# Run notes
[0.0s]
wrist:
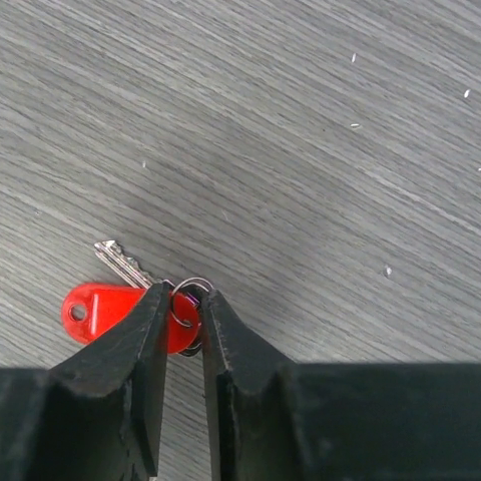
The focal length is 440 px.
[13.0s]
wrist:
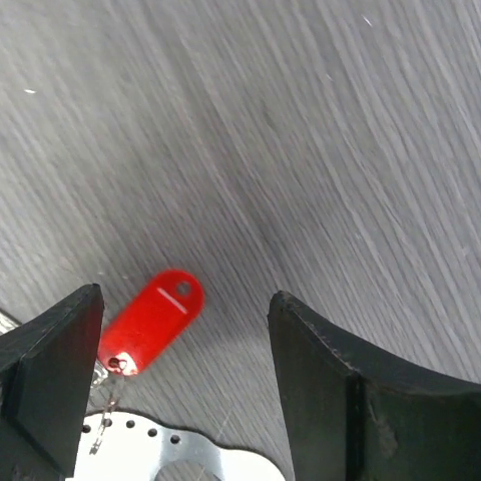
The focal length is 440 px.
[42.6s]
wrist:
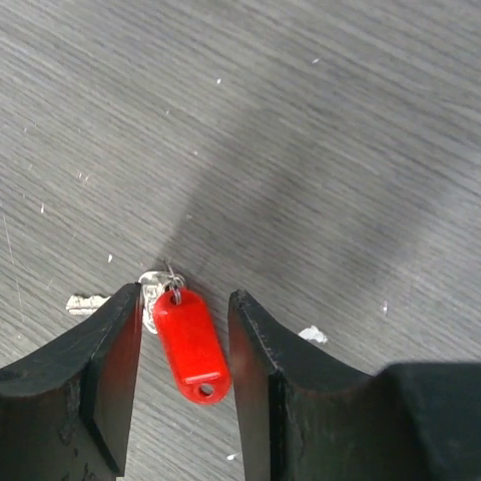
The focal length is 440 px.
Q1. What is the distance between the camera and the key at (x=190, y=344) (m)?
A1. 0.163 m

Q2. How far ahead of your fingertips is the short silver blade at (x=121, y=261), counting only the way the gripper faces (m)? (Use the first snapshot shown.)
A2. 0.015 m

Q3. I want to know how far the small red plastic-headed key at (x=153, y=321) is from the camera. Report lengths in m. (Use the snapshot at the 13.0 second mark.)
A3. 0.163 m

